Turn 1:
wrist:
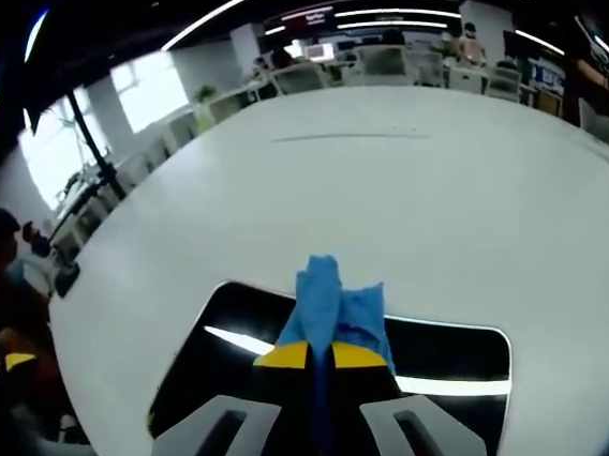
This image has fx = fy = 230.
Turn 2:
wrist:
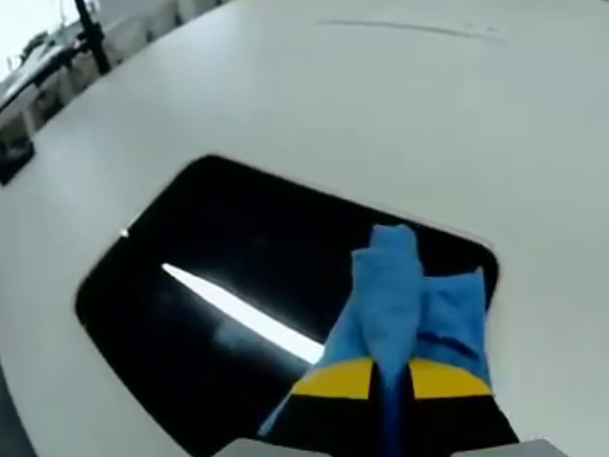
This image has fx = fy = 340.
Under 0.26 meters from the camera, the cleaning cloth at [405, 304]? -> yes
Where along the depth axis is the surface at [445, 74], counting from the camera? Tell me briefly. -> About 0.279 meters.
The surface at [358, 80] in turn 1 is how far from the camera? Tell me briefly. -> Estimated at 1.941 meters.
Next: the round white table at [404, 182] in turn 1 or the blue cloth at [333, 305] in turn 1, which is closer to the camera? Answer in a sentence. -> The blue cloth is nearer the lens.
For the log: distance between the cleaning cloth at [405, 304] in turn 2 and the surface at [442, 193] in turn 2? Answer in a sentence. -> The distance is about 0.102 meters.
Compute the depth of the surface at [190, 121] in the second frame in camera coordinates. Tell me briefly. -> Approximately 0.323 meters.
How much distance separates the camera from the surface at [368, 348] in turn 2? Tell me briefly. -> Roughly 0.107 meters from the viewpoint.
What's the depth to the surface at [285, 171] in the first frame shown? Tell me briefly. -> Roughly 0.322 meters.
